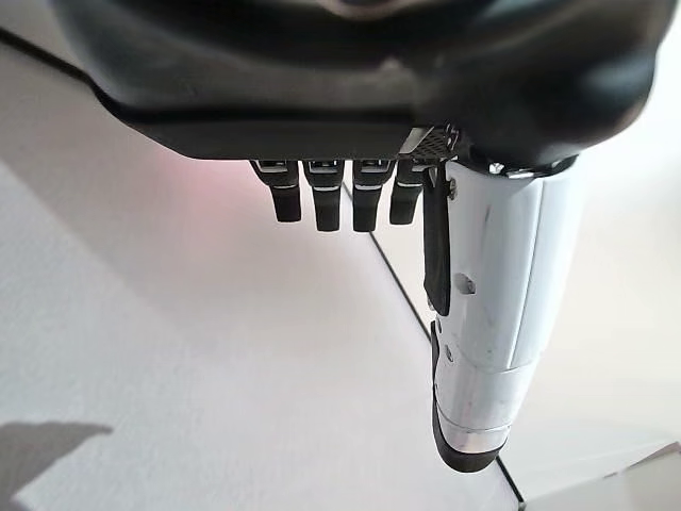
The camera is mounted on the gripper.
Pixel (4, 334) sits 57.2 cm from the camera.
From the viewpoint of this photo, pixel (11, 356) is 56.4 cm away.
The straight-line distance between pixel (4, 334) and pixel (11, 356) is 3.9 cm.
Pixel (70, 471) sits 53.8 cm from the camera.
In this image, the depth of pixel (76, 484) is roughly 53.2 cm.
